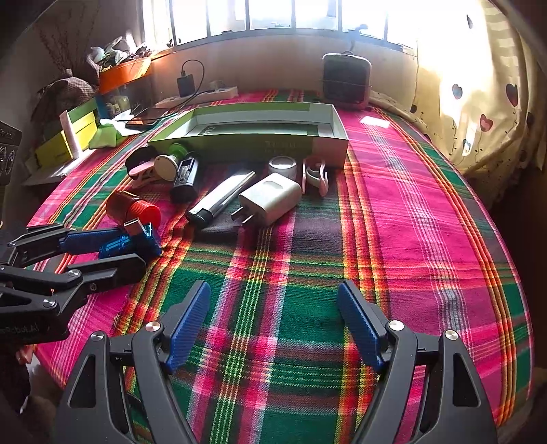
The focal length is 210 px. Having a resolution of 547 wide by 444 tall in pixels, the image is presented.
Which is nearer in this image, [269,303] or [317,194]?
[269,303]

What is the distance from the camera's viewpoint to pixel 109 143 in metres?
0.326

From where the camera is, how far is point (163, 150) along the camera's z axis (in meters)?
0.224

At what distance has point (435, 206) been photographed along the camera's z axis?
0.173 metres

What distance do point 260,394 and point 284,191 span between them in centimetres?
13.7

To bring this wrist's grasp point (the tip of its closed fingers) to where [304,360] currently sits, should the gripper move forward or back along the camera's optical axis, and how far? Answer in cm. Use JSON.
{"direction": "back", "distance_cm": 3.4}

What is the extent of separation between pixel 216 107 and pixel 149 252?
287mm

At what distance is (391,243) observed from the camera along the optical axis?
5.74 inches

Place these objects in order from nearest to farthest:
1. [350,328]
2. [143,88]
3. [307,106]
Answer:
[350,328] → [307,106] → [143,88]

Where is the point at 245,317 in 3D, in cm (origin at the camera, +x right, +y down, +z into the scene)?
(-1.5, 5.1, 11.4)

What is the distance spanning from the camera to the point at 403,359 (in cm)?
5.1

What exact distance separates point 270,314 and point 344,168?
0.568ft

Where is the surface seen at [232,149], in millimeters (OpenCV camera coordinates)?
(-43, -88, 217)

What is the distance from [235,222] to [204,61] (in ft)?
2.236

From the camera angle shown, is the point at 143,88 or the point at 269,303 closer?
the point at 269,303

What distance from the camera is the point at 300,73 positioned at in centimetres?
50.7

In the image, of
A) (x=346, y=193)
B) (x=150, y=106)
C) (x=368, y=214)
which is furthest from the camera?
(x=150, y=106)

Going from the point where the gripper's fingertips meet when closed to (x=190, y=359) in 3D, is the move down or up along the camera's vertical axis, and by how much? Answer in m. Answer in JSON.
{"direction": "down", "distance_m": 0.036}

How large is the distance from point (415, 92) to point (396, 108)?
4.83 inches

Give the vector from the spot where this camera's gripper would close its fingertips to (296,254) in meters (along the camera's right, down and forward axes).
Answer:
(0.016, -0.019, 0.015)

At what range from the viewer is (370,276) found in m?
0.127

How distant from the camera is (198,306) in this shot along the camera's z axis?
9.8 cm

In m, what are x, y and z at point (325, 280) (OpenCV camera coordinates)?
(0.034, 0.032, 0.129)

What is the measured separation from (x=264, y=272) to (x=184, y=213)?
3.73 inches

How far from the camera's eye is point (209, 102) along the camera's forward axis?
19.34 inches

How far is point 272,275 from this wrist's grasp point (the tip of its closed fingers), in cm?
0.8

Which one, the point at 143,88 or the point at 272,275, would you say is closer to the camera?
the point at 272,275
